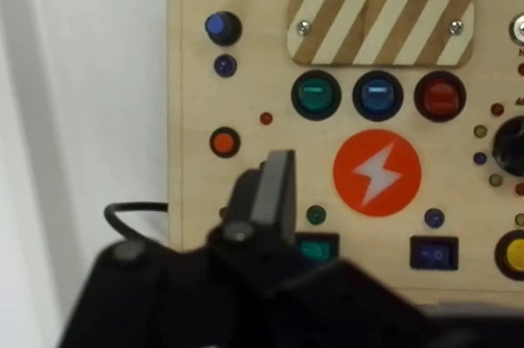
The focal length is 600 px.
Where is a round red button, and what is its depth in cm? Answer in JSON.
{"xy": [439, 96], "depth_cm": 26.1}
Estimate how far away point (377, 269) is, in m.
0.273
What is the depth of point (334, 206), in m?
0.274
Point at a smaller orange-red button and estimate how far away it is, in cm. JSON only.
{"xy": [223, 141], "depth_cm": 27.4}
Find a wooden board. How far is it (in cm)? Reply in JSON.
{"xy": [449, 160], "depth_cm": 26.9}
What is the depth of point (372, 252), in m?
0.273
